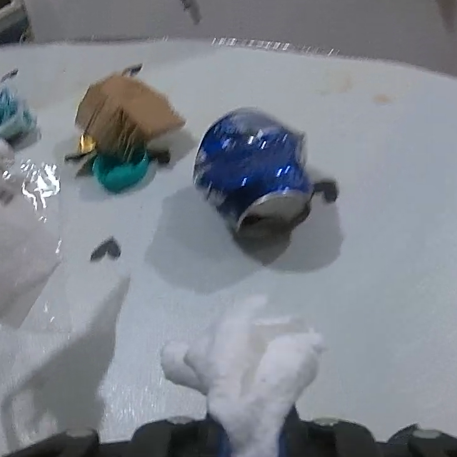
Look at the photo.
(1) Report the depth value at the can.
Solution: approximately 11.9in
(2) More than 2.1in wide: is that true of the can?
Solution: yes
